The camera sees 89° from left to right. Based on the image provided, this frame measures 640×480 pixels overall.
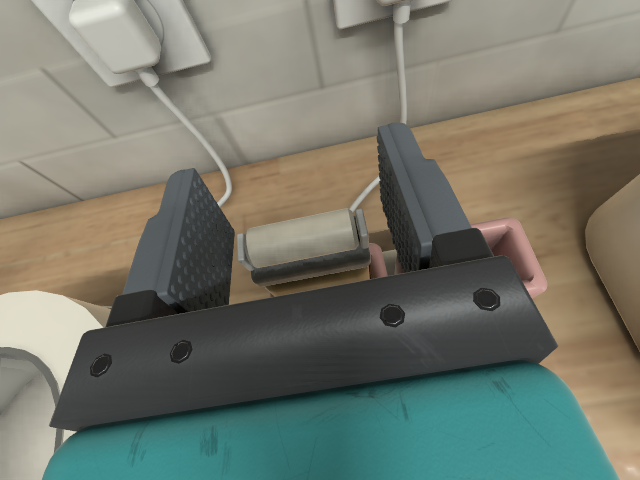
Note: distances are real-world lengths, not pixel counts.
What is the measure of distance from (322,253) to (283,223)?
1.9 cm

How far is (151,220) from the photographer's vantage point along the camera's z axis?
10.3cm

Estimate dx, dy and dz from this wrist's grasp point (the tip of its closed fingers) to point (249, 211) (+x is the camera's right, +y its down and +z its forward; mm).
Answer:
(-64, -8, 211)

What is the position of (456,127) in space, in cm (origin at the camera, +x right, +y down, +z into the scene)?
(14.3, -11.8, 34.0)

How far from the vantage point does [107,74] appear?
0.241 metres

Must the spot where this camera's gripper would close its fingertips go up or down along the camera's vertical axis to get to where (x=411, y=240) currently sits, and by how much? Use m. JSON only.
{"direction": "down", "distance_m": 0.022}

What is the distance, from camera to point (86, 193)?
37.3cm

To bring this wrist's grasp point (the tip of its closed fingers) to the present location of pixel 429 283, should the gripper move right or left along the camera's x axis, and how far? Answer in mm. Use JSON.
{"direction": "right", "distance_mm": 31}

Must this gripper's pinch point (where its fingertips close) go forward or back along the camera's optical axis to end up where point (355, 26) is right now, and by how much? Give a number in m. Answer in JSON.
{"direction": "forward", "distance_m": 0.114}

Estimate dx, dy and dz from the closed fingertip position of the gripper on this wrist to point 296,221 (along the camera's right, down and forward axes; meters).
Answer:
(0.001, 0.015, -0.007)

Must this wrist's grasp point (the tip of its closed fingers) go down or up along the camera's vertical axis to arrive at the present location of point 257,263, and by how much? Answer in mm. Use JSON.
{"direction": "down", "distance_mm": 30}

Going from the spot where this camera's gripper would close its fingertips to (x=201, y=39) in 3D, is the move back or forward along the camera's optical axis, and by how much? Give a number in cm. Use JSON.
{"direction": "forward", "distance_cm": 10.2}

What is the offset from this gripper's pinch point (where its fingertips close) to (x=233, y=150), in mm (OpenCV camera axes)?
(-82, -73, 214)

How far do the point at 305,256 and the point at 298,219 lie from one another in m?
0.014

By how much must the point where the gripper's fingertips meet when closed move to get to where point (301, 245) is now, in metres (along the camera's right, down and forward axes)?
(0.003, 0.024, -0.011)

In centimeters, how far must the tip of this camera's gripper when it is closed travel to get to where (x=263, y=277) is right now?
3.9

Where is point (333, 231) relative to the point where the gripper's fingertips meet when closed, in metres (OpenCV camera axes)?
(0.014, 0.018, -0.012)

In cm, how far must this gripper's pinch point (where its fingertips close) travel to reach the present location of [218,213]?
3.3

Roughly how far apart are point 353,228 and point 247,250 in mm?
40

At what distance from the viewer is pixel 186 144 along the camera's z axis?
32.7 centimetres
